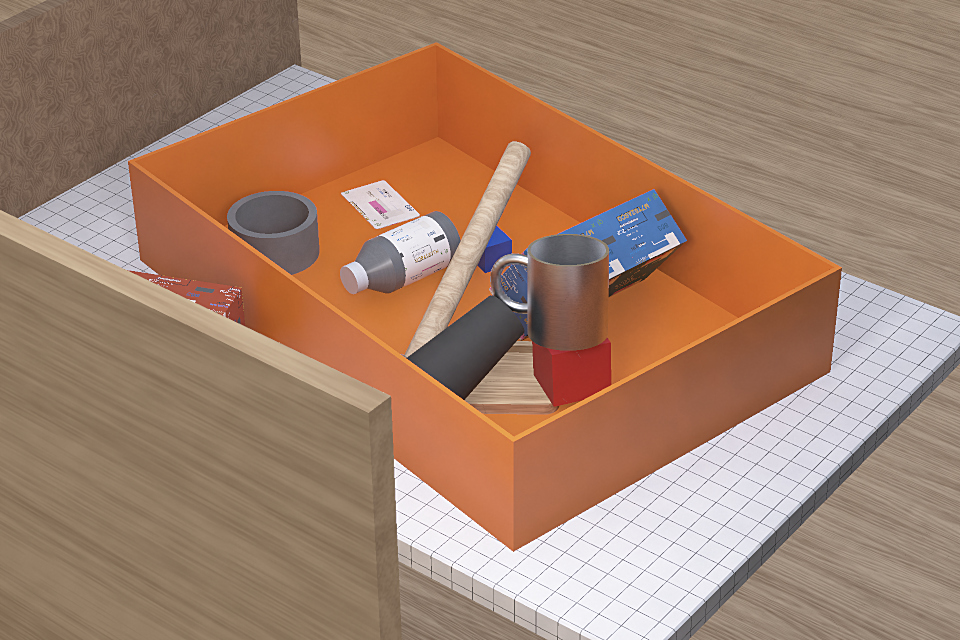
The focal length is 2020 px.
Q1. how much further is the bottle seen at (403, 255) than the spot at (541, 499) from the cam
Measure in metres.
A1. 0.30 meters

Q2. Estimate the camera's range to the cup seen at (470, 346). Measure in metres.
A2. 1.82 meters

Q3. Based on this photo, what's the distance between the bottle seen at (403, 255) and the mug seen at (562, 290) (metres)?
A3. 0.27 meters

Q4. How far does the camera sit from the mug seen at (562, 290) (metres)?
A4. 1.80 meters

Q5. Depth to the card seen at (380, 204), please. Measure in metres.
A5. 2.19 meters

Q6. What's the camera depth reading for the spot at (170, 564) (metres)?
A6. 1.37 meters

Q7. The spot at (360, 265): more than 1.2 meters from the lens or not? (Y/N)
A7. Y

Q8. Let me know the depth of the spot at (532, 89). Measure in metres.
A8. 4.36 meters

